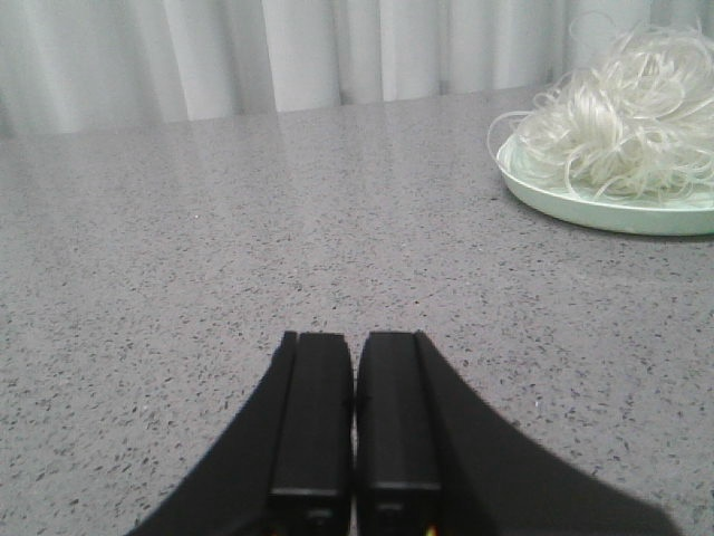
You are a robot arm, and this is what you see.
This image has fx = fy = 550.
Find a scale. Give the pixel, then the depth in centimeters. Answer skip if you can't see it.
skip
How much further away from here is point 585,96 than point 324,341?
About 22.5 cm.
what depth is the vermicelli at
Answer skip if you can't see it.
About 32.2 cm.
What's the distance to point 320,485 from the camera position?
About 7.2 cm.
